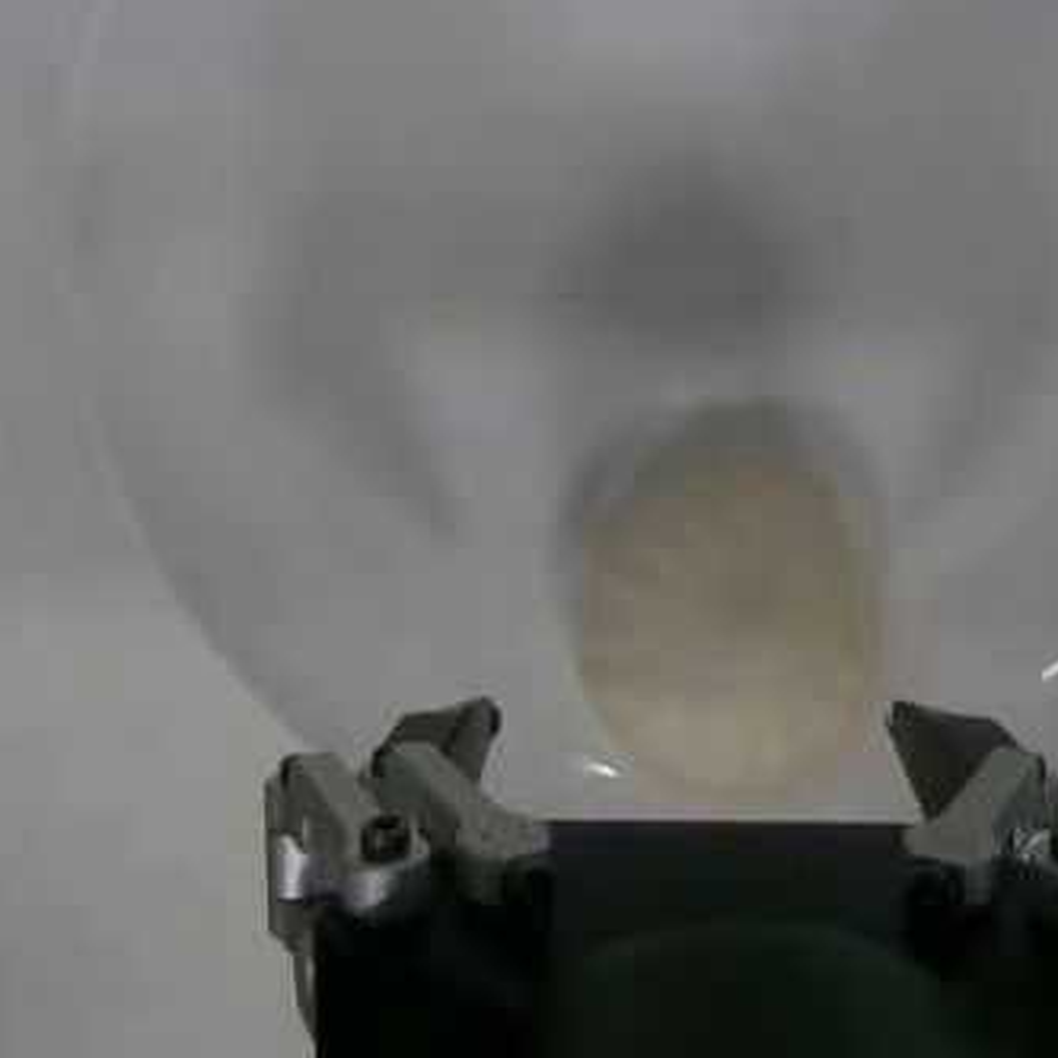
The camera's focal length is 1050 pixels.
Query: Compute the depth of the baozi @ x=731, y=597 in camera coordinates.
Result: roughly 28.2 cm
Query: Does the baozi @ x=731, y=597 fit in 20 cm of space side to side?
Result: yes
